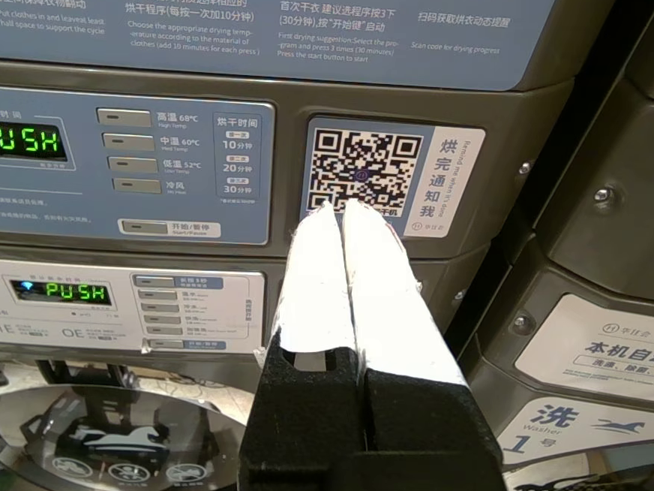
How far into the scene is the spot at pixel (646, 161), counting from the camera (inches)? 11
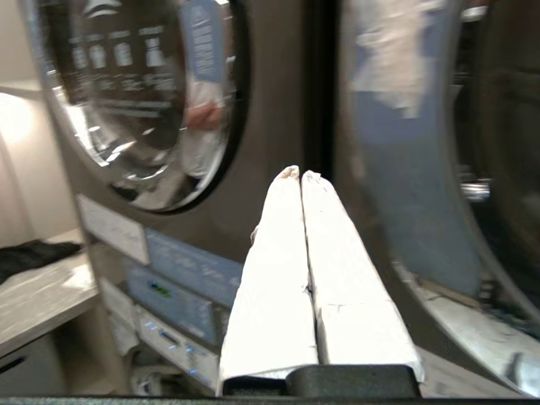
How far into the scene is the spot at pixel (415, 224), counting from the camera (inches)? 15
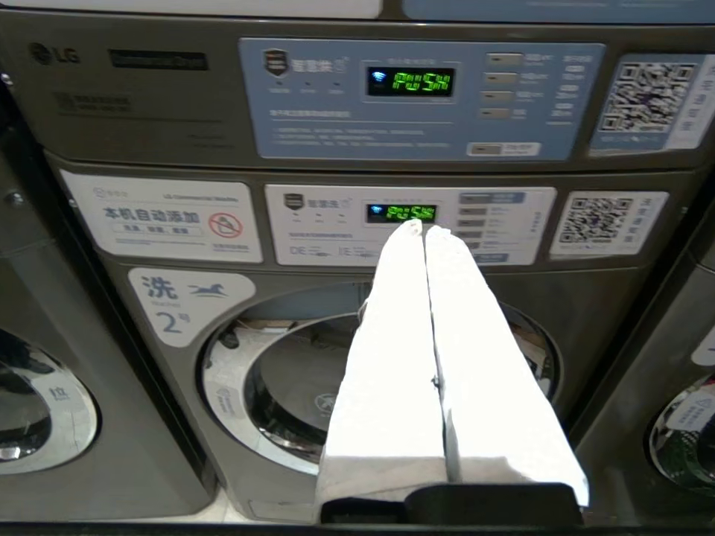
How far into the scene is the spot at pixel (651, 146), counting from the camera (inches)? 17
